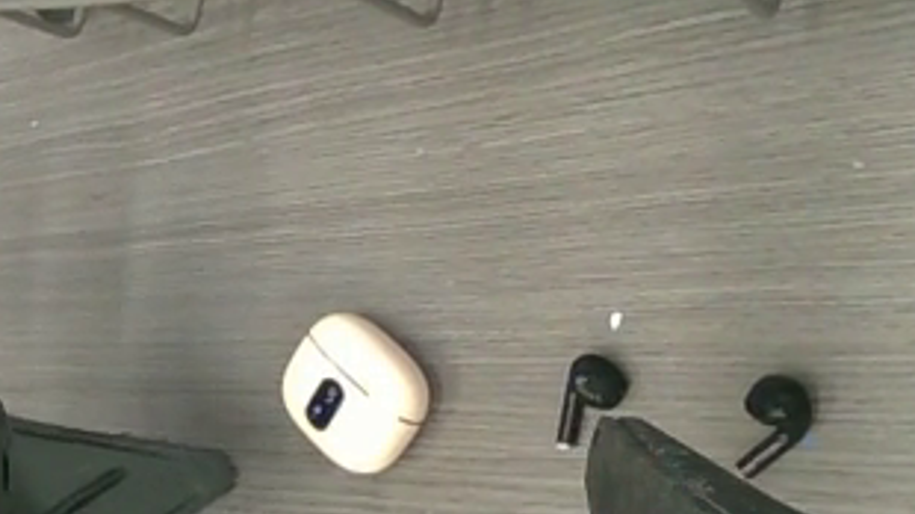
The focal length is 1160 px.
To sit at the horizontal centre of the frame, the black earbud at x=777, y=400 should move left.
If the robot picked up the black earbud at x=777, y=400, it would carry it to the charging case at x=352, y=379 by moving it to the left in the frame.
